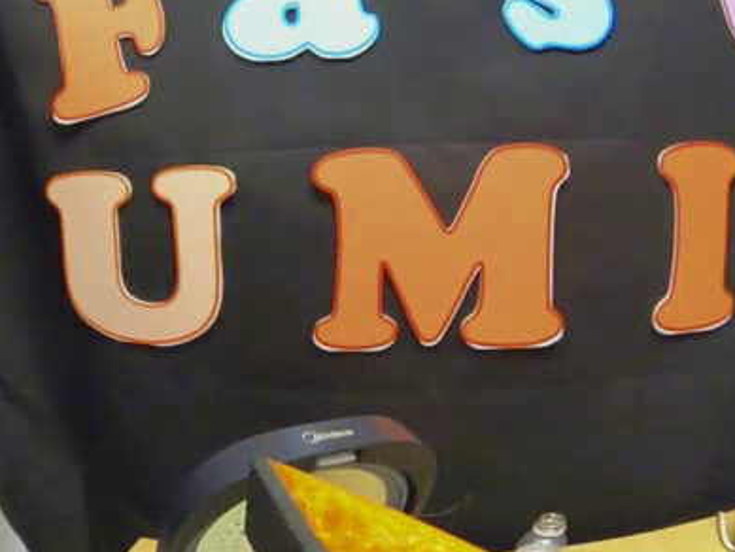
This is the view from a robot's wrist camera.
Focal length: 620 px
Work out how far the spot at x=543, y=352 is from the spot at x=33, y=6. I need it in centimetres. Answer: 103.7
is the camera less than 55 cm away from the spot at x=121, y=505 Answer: no
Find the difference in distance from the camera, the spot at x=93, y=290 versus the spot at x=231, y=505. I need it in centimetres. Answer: 50.7
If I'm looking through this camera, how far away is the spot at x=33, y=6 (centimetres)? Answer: 80.9
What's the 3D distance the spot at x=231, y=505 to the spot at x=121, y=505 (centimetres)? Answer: 80.6
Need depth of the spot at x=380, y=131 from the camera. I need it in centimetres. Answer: 83.5
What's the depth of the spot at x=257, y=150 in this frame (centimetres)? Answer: 84.0
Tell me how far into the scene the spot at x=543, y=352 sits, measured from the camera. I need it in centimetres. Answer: 87.4
